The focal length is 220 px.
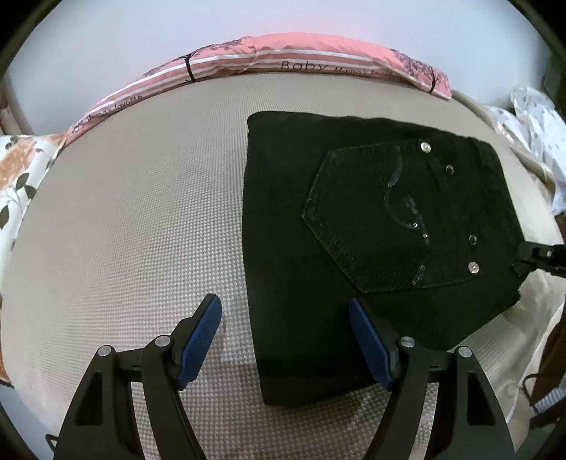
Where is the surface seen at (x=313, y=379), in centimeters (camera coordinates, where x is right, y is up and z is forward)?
(1.6, -7.5, 9.8)

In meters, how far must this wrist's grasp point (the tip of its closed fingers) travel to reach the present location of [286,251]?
0.03

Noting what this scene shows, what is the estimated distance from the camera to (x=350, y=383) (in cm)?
9.5

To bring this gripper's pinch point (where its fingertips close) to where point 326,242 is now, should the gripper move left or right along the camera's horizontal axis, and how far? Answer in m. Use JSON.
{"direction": "right", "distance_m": 0.026}

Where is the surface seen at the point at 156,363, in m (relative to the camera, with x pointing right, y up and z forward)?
(-0.047, -0.046, 0.061)

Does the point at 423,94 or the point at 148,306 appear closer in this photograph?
the point at 148,306

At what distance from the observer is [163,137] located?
0.25 m

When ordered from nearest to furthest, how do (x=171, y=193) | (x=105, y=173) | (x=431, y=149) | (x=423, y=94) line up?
(x=431, y=149)
(x=171, y=193)
(x=105, y=173)
(x=423, y=94)

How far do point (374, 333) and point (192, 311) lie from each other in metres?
0.12

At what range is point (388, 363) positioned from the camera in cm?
6.1

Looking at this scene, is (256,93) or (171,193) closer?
(171,193)

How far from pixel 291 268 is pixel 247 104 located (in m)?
0.27

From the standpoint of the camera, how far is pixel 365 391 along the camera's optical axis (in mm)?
101

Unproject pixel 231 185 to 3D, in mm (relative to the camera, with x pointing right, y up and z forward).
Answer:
(-49, 50, 195)

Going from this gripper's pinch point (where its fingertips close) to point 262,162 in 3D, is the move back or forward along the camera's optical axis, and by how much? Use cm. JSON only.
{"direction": "forward", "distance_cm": 2.5}

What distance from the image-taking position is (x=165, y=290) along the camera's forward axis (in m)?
0.15

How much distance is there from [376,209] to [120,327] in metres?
0.21

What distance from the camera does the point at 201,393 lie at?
0.352 ft

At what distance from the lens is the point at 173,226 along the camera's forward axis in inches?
6.84

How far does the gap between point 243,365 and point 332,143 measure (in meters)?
0.17

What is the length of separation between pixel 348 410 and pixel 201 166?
247 millimetres

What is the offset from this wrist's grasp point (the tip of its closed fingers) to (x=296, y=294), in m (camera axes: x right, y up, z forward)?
(0.008, 0.004, -0.011)

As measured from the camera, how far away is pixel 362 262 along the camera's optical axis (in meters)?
0.12

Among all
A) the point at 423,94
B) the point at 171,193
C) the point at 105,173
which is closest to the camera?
the point at 171,193

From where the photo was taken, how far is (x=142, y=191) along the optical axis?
19.6cm

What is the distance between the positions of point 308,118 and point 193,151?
0.14 meters

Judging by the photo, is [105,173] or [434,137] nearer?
[434,137]
